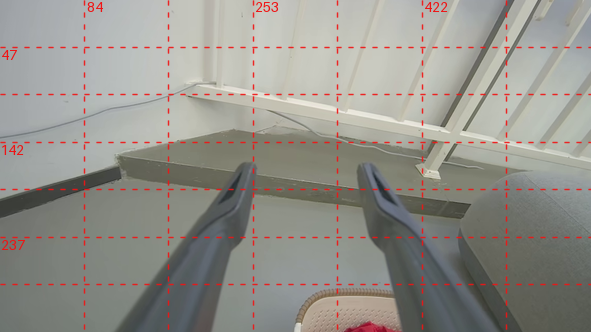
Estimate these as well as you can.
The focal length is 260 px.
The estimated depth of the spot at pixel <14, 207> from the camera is 55.4 cm.
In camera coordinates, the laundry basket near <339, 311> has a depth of 45.1 cm.
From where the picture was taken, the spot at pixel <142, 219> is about 62.3 cm away.
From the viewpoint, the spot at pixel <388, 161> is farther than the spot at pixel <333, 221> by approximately 20.8 cm.
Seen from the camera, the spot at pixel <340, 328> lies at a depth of 47.9 cm.
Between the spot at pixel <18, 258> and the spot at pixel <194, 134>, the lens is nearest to the spot at pixel <18, 258>.
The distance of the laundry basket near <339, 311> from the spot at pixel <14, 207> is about 73.6 cm.
